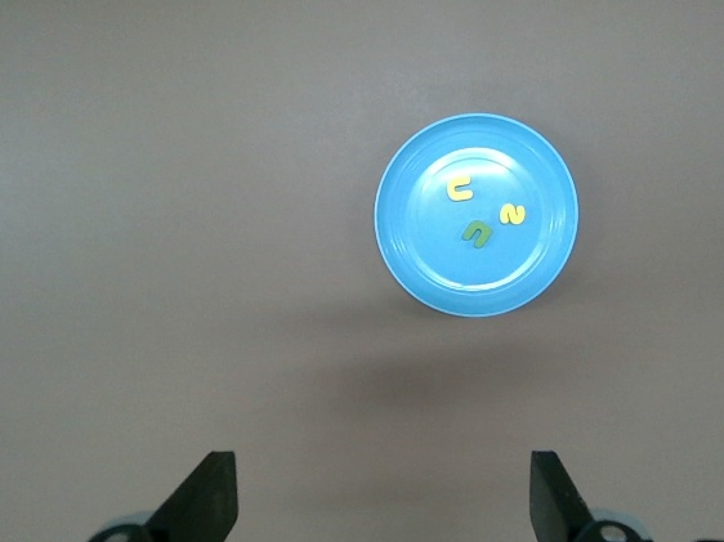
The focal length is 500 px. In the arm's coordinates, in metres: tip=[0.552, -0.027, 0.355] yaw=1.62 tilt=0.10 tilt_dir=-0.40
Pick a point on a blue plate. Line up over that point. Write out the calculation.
Blue plate: pixel (424, 250)
Going straight down, the gripper lands at: (421, 272)
Error right in the image ≈ 0.003 m
Error up in the image ≈ 0.022 m
Image right, in the arm's axes = (cos(yaw), sin(yaw)) = (cos(1.62), sin(1.62)) = (-0.049, 0.999)
Image up, in the arm's axes = (-sin(yaw), cos(yaw)) = (-0.999, -0.049)
Move = error right × image right + error up × image up = 0.003 × (-0.049, 0.999) + 0.022 × (-0.999, -0.049) = (-0.022, 0.002) m
New position = tip + move = (0.552, -0.027) + (-0.022, 0.002) = (0.530, -0.025) m
Distance to move = √((-0.022)² + 0.002²) = 0.022 m
Lined up before the move (within 0.02 m)? 0.022 ≥ 0.02, so no
